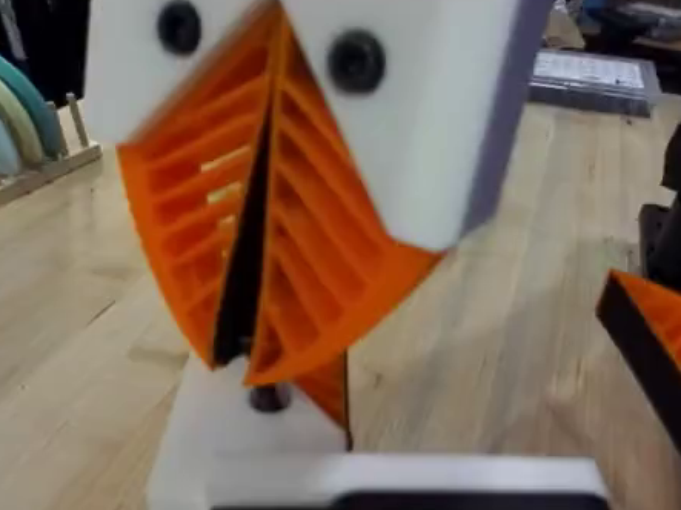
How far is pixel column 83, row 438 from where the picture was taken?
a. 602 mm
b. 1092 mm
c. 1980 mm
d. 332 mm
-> d
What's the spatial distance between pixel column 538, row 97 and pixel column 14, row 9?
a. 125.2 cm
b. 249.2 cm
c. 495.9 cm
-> b
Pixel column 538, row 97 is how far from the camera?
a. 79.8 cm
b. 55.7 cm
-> a
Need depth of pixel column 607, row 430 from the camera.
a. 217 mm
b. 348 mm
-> b
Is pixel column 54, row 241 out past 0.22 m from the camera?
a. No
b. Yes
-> b
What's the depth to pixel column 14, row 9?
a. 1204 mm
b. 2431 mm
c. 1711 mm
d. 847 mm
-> b
